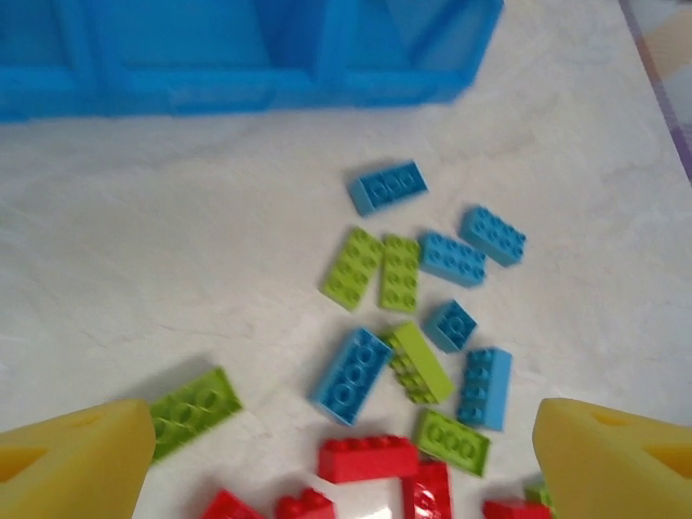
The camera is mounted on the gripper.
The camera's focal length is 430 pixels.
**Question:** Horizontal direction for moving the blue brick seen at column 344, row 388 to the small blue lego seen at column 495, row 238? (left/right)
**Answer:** Right

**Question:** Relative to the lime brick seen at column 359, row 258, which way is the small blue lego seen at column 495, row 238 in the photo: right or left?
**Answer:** Right

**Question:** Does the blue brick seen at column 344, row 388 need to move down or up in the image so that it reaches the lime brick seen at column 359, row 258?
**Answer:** Up

